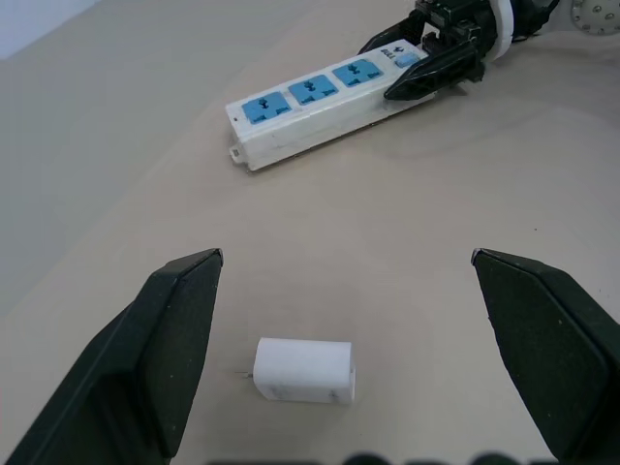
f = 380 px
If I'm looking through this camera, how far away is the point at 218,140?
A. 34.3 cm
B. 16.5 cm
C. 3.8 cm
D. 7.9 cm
A. 34.3 cm

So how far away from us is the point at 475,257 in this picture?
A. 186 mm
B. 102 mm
B. 102 mm

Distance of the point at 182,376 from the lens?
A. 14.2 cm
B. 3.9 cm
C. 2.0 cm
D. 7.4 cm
D. 7.4 cm

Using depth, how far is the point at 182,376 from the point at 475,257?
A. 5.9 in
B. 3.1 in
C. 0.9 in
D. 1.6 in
B. 3.1 in

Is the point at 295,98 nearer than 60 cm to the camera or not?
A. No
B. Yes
B. Yes

